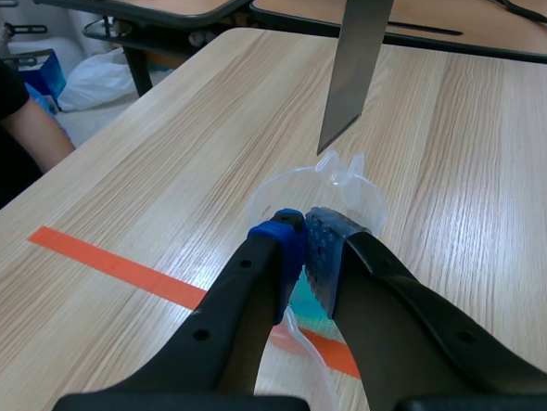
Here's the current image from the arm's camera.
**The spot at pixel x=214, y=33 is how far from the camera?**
95cm

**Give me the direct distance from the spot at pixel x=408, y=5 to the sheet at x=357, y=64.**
71cm

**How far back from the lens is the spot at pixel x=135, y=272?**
33cm

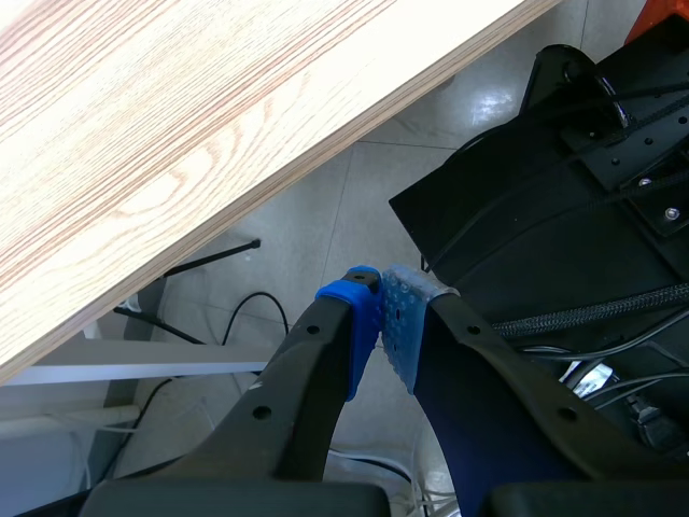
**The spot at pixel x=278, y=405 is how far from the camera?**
7cm

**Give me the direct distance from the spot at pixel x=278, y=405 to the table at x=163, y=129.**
19cm

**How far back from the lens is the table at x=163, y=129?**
21cm

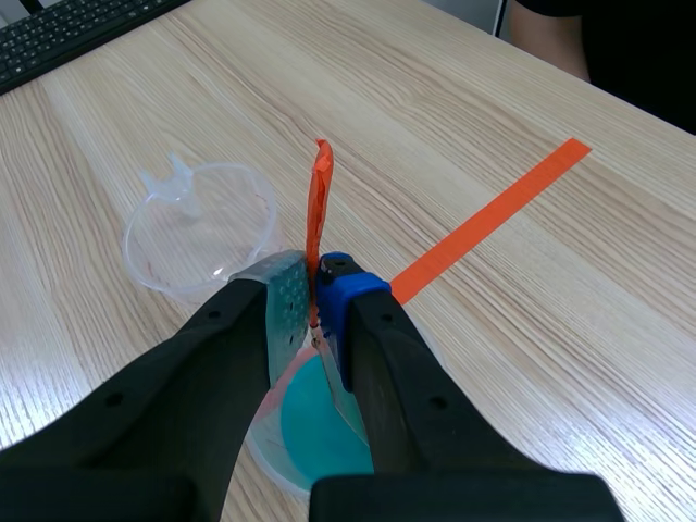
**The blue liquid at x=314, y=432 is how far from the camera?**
24cm

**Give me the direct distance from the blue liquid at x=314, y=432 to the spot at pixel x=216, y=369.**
18cm

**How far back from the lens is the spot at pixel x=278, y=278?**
11cm

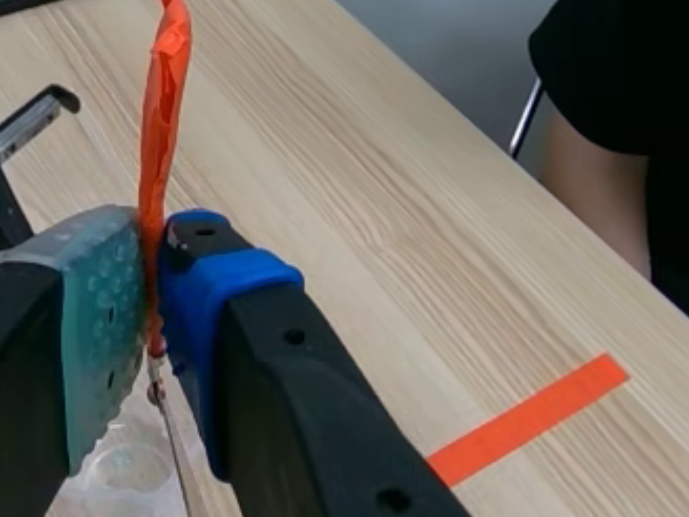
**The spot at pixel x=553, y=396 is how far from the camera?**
50cm

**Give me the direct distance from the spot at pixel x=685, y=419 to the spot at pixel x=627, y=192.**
22cm

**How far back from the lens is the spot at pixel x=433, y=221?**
57cm

